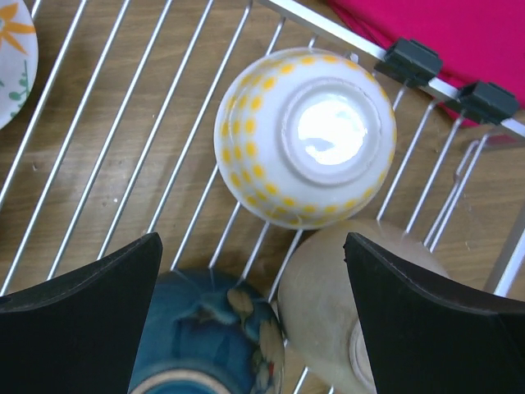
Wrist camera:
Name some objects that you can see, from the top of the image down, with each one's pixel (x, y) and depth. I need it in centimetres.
red cloth: [484, 40]; 25.2 cm
white floral plate: [19, 52]; 18.6 cm
white yellow patterned bowl: [304, 138]; 16.4 cm
metal dish rack: [507, 266]; 17.9 cm
beige bowl: [317, 307]; 18.1 cm
blue floral bowl: [206, 331]; 16.7 cm

